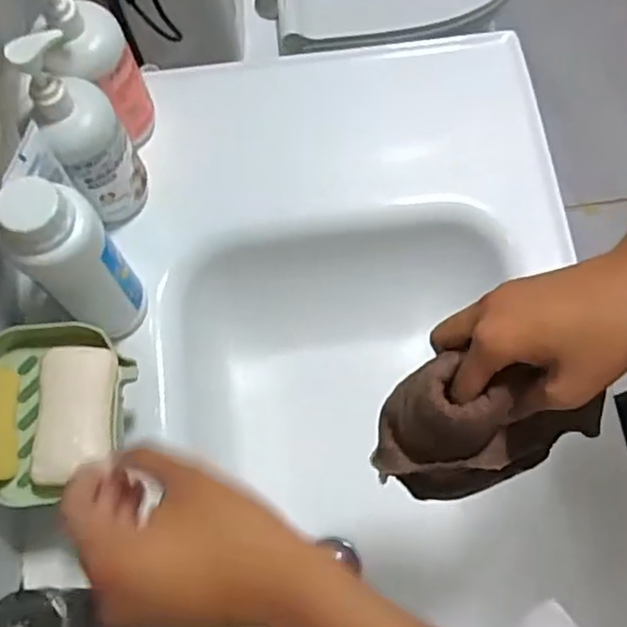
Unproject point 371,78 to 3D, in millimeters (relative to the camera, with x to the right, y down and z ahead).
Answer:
(62, -246, 707)

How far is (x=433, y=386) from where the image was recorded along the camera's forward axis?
0.359m

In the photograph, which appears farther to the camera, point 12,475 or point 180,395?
point 180,395

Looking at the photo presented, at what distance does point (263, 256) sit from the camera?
0.650 m

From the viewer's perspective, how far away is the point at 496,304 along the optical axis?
34.5 centimetres

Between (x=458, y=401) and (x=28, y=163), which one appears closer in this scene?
(x=458, y=401)

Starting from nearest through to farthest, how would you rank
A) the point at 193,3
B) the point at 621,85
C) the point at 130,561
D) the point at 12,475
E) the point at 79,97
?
the point at 130,561 < the point at 12,475 < the point at 79,97 < the point at 193,3 < the point at 621,85

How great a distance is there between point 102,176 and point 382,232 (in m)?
0.256

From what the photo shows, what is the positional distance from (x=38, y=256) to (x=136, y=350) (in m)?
0.183

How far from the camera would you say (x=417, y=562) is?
0.682 metres

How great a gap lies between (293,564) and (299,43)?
1011mm

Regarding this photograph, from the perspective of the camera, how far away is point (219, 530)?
297mm

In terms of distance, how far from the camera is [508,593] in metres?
0.653

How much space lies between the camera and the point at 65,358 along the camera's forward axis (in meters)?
0.506

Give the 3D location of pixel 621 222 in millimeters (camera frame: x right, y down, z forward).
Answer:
(675, -198, 1428)

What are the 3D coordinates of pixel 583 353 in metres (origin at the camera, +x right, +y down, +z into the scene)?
(0.132, 0.020, 0.317)

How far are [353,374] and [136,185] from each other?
289 millimetres

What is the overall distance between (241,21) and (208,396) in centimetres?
69.6

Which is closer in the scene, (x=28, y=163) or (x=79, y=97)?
(x=28, y=163)

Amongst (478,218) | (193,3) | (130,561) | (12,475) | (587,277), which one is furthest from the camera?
(193,3)

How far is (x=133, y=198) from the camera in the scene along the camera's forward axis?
62.7cm

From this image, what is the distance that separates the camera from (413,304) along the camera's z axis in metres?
0.698

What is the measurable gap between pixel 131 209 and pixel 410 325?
0.990ft
